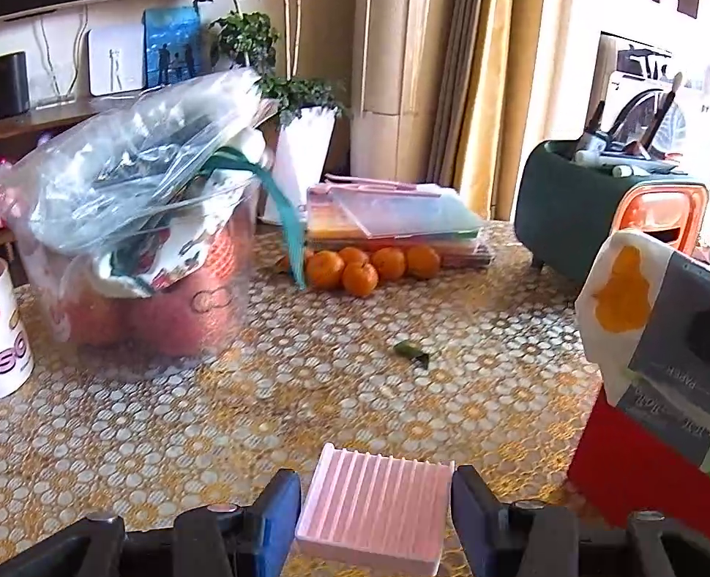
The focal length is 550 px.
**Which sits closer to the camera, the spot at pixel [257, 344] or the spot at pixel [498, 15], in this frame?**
The spot at pixel [257, 344].

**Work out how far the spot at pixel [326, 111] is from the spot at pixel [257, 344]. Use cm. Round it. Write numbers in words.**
One hundred forty-one centimetres.

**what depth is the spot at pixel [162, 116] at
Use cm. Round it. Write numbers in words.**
Thirty-nine centimetres.

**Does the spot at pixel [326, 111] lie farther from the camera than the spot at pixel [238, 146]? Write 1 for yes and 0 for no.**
1

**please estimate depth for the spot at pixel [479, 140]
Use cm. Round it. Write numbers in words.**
One hundred sixty-seven centimetres.

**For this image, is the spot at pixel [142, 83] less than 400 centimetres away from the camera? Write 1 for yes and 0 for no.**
1

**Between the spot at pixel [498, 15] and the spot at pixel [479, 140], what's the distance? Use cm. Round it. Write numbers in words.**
Forty-one centimetres.

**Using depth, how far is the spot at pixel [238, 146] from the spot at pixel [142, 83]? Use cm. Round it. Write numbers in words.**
One hundred fifty-six centimetres.

